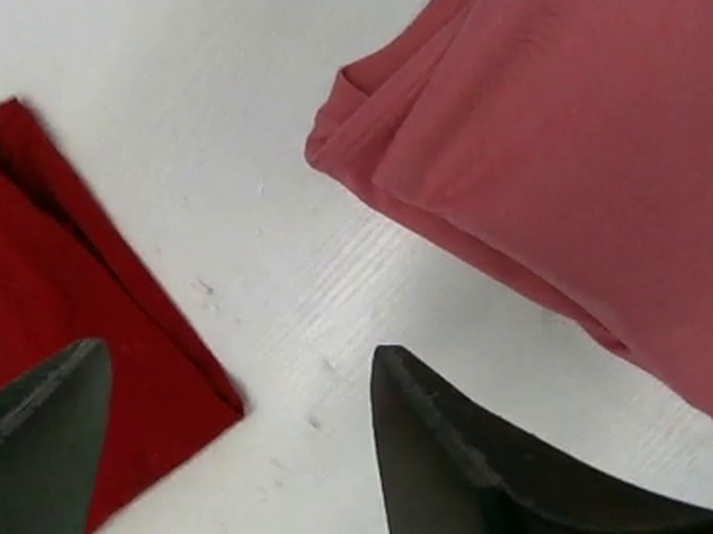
If you want to line up with the cloth at <639, 121>, is it a left or a right move?
That's right.
If the end effector travels 400 mm straight along where it's pointed, does it stop short of the cloth at <639, 121>? Reply YES or NO.
NO
